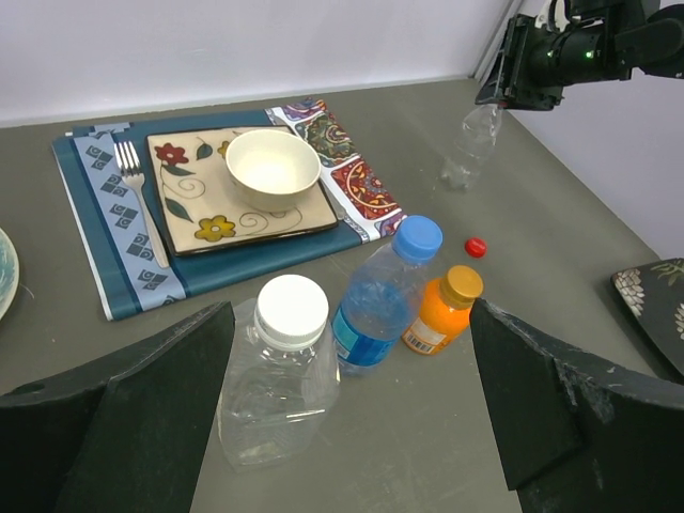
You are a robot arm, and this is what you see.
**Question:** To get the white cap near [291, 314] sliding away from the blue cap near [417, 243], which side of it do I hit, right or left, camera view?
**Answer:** Right

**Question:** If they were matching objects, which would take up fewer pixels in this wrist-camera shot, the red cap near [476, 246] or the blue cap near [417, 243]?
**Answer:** The red cap

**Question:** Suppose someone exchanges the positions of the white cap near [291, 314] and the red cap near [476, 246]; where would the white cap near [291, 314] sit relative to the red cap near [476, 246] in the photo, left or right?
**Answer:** Right

